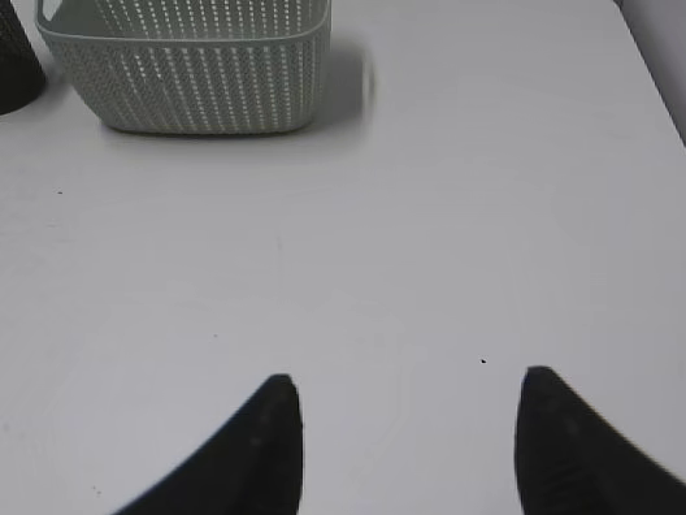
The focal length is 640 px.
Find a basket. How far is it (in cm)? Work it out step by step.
Position in the image: (196, 66)
Edges: (59, 68), (328, 68)
Size in pixels = 328 - 59 = 269 px
Actual size ~ 18.7 cm
Depth = focal length * actual size / size in pixels = 640 * 18.7 / 269 = 44.5 cm
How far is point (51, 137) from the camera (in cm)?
49.8
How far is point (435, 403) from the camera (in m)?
0.364
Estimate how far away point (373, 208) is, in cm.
45.6
